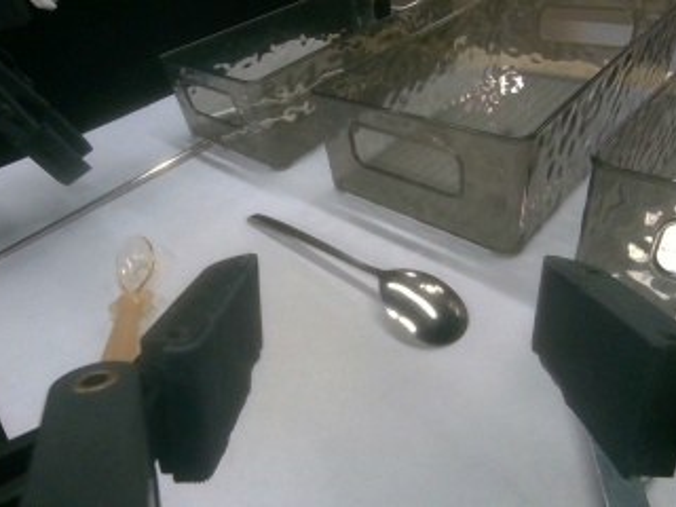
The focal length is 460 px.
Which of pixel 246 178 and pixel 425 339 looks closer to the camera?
pixel 425 339

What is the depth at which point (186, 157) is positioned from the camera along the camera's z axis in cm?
42.9

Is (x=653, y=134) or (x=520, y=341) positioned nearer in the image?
(x=520, y=341)

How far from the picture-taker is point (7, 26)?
30.4 centimetres

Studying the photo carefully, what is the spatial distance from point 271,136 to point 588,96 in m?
0.223

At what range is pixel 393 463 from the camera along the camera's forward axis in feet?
0.612

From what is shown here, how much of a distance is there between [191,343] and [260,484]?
14.8 centimetres

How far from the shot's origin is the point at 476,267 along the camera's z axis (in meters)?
0.262

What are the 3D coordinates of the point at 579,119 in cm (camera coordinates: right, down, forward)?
(13.5, -7.5, 25.0)

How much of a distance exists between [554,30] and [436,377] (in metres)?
0.366

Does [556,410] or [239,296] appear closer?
[239,296]

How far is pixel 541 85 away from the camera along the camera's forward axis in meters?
0.423

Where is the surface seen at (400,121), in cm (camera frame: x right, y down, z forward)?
(3.5, -7.4, 25.7)

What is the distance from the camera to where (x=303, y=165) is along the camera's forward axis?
0.384 meters

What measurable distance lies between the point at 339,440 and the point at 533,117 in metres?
0.314

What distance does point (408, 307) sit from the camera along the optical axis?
0.783 feet

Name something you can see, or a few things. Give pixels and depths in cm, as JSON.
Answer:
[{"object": "spoon", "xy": [423, 303], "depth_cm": 23.6}]

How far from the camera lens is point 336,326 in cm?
24.7
